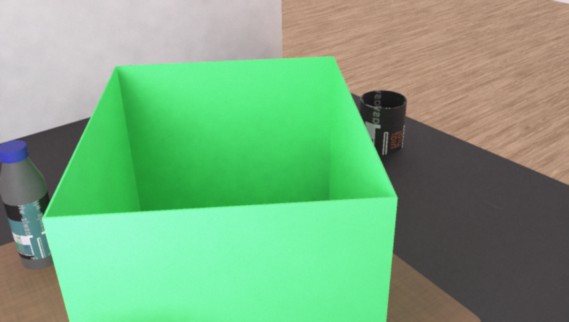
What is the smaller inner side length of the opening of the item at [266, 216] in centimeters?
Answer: 24.9
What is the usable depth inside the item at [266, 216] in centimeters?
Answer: 21.7
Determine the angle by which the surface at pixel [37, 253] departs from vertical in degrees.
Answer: 0
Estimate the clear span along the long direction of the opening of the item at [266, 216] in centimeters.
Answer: 30.1
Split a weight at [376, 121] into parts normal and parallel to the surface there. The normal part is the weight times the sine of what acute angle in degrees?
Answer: 0
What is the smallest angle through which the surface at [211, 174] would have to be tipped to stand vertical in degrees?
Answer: 0
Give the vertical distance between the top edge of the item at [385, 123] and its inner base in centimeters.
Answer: 7.5
